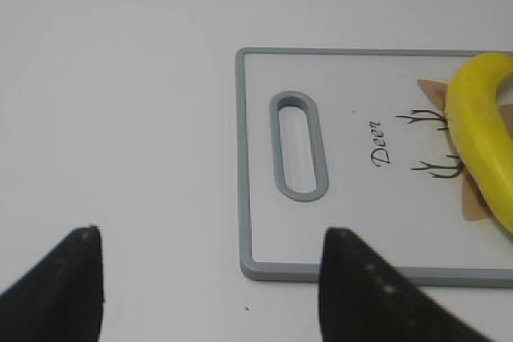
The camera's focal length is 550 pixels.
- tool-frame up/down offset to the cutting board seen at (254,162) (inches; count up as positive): -4.3
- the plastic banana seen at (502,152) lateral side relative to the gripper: right
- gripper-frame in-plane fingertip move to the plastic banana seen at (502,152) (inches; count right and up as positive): (8.2, -3.4)
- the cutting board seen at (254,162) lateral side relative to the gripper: right
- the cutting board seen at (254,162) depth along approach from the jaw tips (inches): 11.6
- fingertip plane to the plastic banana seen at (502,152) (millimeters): 262
